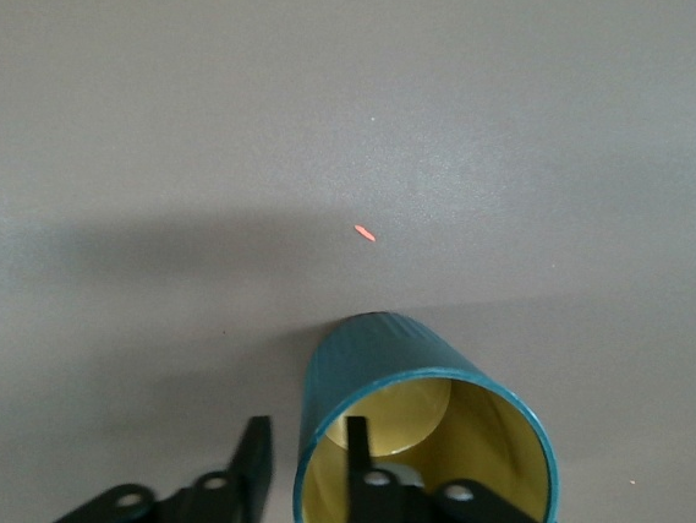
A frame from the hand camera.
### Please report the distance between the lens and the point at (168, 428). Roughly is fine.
It's roughly 0.23 m from the lens.

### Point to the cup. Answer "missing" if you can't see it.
(416, 446)

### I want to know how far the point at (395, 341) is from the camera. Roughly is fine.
Roughly 0.18 m from the viewpoint.

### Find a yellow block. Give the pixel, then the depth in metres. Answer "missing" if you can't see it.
missing

